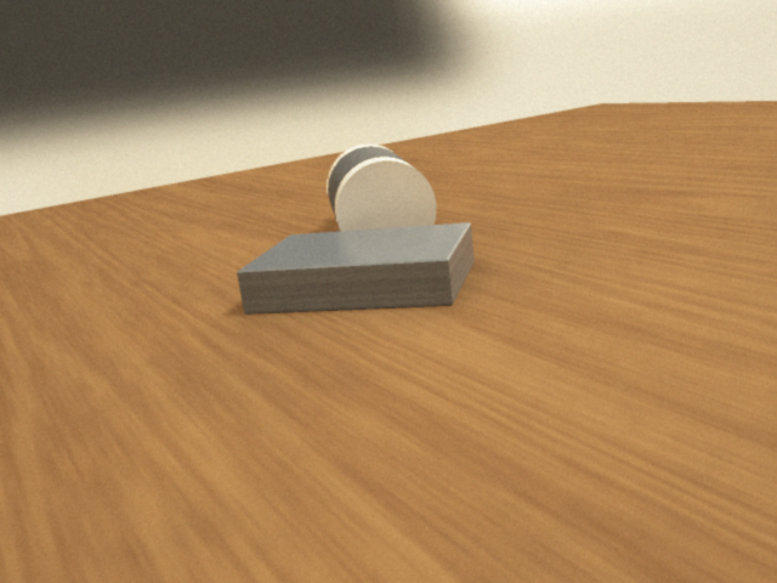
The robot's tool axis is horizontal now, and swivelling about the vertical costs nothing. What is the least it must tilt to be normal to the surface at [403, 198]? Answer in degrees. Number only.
0
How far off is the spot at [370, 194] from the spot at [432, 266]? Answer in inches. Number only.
3.9
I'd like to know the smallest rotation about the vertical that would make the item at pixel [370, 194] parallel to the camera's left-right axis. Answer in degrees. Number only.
83
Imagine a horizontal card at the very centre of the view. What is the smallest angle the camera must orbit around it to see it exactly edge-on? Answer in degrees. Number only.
16
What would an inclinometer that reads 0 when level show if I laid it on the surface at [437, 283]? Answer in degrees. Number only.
90
